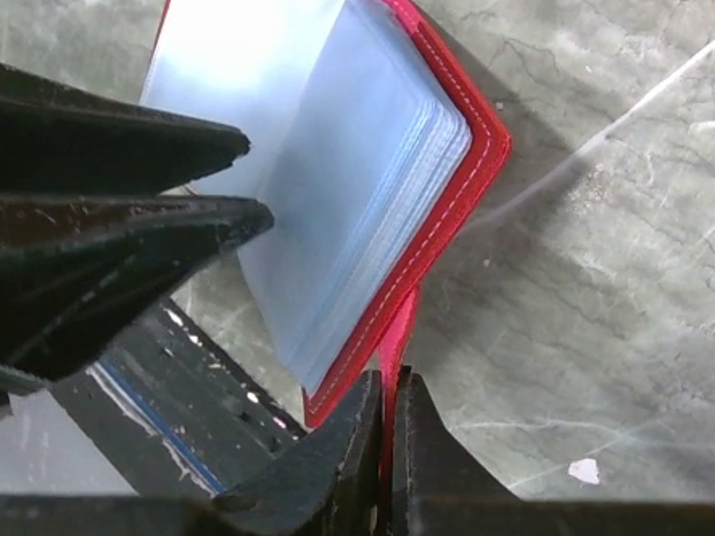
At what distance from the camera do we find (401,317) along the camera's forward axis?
152 mm

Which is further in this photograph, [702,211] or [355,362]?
[355,362]

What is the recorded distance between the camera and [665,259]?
6.05 inches

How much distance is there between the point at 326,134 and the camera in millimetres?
182

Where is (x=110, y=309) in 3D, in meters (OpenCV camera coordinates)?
(-0.069, 0.012, 0.184)

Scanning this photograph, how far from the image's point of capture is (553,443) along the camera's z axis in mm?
185

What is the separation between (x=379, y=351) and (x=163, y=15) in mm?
151

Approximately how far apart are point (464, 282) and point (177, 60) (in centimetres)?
12.3

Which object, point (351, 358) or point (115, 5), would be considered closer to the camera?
point (351, 358)

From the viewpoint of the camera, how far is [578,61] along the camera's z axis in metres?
0.157

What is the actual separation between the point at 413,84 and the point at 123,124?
0.283 ft

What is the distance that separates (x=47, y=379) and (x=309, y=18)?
12.7 cm

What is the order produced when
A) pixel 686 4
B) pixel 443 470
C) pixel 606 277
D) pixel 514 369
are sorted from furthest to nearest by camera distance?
pixel 514 369
pixel 606 277
pixel 686 4
pixel 443 470

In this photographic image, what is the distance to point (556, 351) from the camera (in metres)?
0.178

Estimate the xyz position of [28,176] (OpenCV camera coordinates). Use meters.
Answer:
(-0.094, -0.026, 0.191)

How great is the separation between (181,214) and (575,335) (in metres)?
0.112

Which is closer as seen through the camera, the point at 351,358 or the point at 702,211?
the point at 702,211

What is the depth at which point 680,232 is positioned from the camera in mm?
150

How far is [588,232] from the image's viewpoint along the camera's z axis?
0.539 feet

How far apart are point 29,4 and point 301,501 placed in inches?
11.55

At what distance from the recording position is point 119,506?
3.4 cm

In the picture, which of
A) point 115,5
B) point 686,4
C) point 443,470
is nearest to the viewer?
point 443,470

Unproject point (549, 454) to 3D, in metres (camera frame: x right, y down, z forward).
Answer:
(0.059, 0.057, 0.186)
